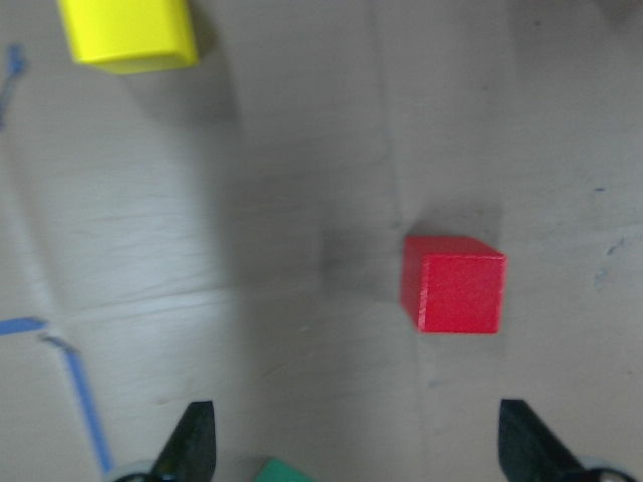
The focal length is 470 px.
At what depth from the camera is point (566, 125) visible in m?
0.307

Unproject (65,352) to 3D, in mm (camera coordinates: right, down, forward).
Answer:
(-183, 78, 329)

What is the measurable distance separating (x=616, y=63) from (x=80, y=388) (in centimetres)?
42.7

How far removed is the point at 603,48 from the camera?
0.297 meters

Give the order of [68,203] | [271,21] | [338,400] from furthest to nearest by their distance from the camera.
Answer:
[338,400], [68,203], [271,21]

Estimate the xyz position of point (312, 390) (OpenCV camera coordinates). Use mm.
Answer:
(-8, 109, 344)

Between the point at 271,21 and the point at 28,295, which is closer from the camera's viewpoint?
the point at 271,21

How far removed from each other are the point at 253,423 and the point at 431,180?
0.219 m

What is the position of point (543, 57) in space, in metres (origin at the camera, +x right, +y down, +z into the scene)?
(0.139, -0.118, 0.296)

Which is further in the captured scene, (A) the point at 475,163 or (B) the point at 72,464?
(B) the point at 72,464

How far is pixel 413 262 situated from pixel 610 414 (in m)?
0.213

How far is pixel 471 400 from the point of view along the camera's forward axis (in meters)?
0.352

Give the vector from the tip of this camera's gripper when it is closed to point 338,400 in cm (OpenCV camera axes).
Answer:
(-0.2, 6.0, 18.6)

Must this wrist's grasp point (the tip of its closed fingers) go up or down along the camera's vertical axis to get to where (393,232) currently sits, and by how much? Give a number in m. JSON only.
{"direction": "up", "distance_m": 0.065}

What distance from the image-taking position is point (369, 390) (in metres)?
0.346

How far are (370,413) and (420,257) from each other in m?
0.140

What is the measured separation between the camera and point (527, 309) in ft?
1.104

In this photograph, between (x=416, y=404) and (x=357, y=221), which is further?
(x=416, y=404)

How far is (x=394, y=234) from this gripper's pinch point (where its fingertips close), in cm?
17.5

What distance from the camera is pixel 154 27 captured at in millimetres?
238

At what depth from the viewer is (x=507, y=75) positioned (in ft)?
0.977

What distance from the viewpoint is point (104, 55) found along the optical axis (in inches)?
9.46

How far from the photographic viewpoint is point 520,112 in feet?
0.997

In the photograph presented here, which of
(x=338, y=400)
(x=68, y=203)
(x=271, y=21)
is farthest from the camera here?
(x=338, y=400)

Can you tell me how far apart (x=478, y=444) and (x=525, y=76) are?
0.887ft

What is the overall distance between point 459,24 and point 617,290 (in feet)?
0.715

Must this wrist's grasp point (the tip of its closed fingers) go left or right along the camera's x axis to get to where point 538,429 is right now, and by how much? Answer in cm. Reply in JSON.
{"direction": "right", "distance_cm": 4.4}
